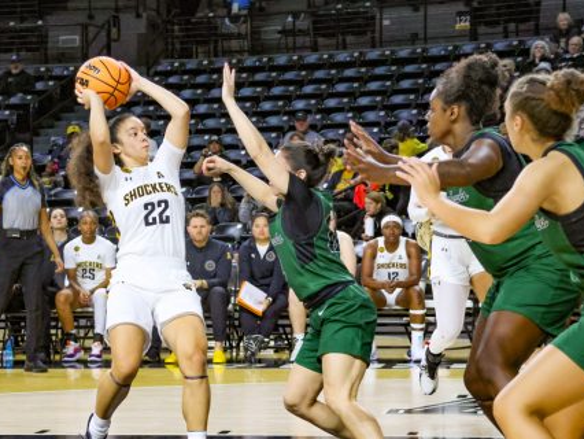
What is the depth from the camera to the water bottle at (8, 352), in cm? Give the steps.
Edge pixels: (9, 336), (9, 368)
Real size across the view: about 30.1 cm
Size in pixels = 368 - 336 = 32 px
Focal length: about 1340 px
Distance from the camera = focal length * real size / size in pixels = 1340 * 30.1 / 32 = 1260.4 cm
